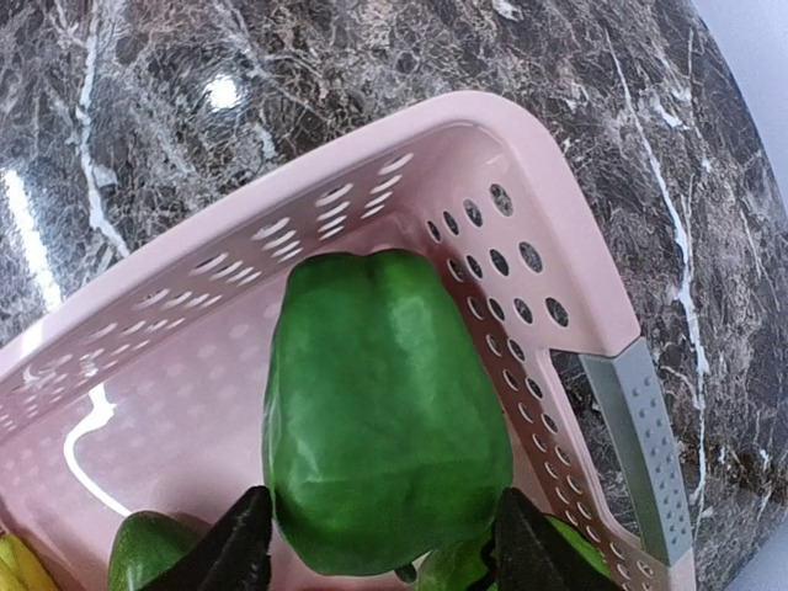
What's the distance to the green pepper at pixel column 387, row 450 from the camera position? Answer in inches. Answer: 3.5 in
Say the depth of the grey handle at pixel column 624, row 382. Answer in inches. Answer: 3.3 in
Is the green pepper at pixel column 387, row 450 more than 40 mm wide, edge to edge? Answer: yes
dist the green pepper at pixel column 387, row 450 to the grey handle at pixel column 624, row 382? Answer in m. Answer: 0.056 m
